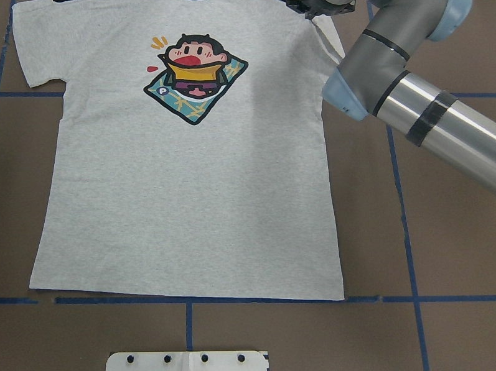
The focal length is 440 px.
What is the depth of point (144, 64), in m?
0.926
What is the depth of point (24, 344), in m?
0.729
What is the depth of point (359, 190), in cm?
83.1
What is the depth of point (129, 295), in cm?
76.0
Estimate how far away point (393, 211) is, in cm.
81.8
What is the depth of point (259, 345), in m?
0.732
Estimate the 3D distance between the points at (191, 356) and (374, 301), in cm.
32.9
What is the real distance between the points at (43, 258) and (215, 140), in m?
0.384
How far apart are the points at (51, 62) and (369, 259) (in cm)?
74.2
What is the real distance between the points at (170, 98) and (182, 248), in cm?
30.3
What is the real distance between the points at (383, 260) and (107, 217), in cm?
50.8
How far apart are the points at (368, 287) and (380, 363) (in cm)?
12.1
